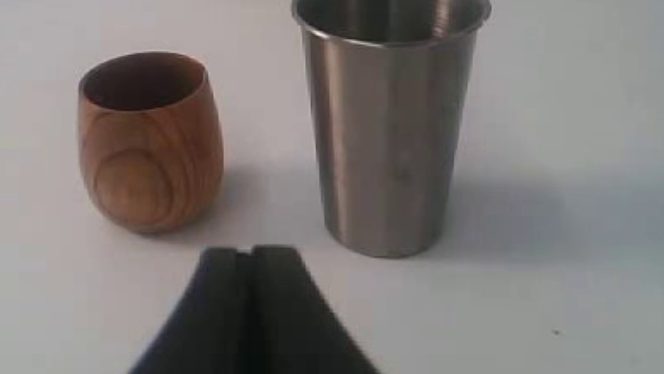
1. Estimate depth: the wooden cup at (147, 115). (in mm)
378 millimeters.
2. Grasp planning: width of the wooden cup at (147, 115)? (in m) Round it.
0.07 meters.
